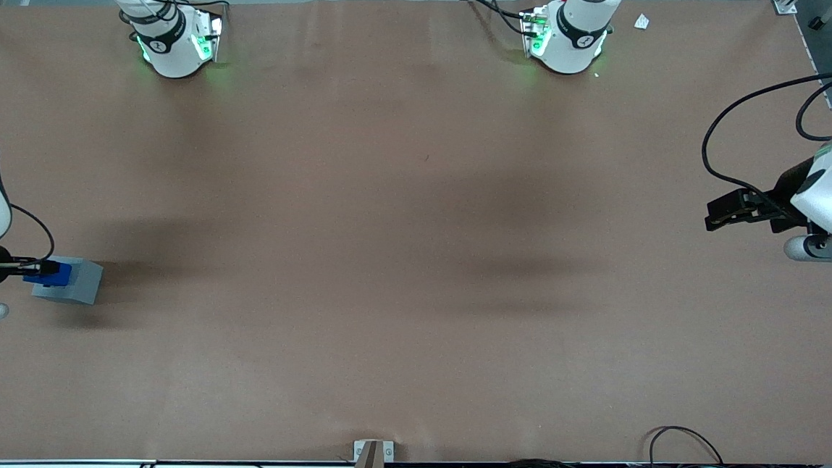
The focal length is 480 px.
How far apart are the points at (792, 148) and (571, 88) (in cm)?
55.2
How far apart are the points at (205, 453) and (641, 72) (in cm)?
140.9
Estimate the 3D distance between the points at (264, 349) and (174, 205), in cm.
42.4
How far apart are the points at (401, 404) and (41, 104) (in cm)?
120.2
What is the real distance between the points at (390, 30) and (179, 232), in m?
0.781
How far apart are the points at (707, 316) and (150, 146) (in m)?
1.373
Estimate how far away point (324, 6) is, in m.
1.358
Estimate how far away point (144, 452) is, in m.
0.971
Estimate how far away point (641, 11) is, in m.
1.350
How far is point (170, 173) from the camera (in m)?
1.200
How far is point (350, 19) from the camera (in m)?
1.343
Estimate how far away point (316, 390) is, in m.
1.008
